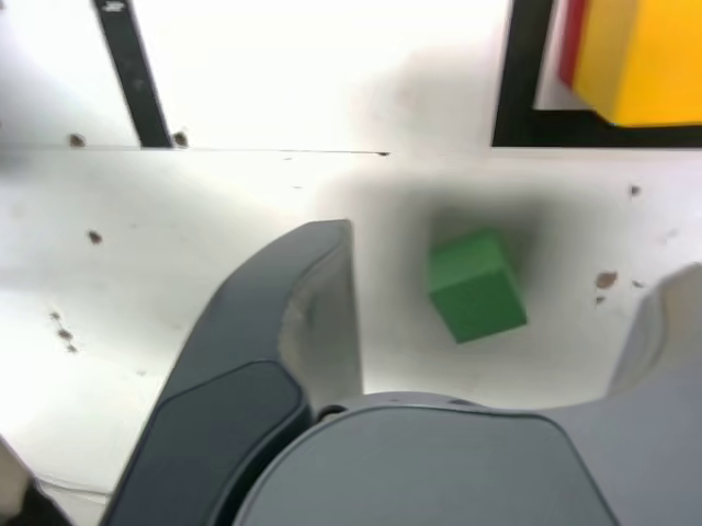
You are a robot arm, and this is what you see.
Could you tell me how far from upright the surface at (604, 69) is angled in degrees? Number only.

3

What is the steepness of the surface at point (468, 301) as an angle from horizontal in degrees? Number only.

2

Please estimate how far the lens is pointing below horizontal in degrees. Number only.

54

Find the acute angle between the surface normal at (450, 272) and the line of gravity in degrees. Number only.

87

